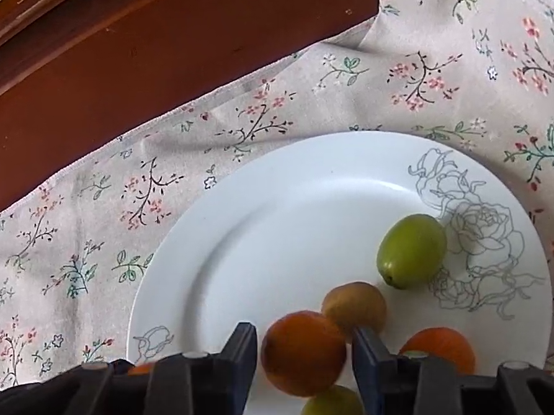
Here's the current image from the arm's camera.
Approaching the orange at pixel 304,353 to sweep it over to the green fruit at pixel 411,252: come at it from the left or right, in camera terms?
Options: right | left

left

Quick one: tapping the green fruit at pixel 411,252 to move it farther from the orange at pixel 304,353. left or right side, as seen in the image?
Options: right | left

left

